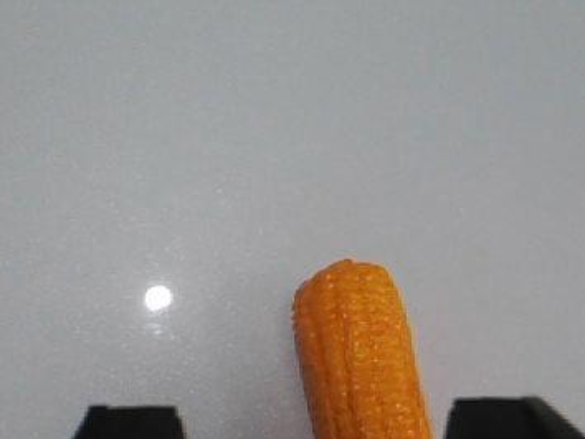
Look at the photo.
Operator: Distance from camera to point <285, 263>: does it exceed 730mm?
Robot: No
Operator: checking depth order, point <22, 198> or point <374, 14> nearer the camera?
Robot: Point <22, 198>, it seems.
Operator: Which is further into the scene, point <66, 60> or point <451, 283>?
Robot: Point <66, 60> is the farther one.
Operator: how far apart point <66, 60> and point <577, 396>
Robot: Close to 309mm.
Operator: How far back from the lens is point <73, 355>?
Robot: The depth is 340mm.
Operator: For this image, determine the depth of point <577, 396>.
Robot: I'd estimate 324mm.
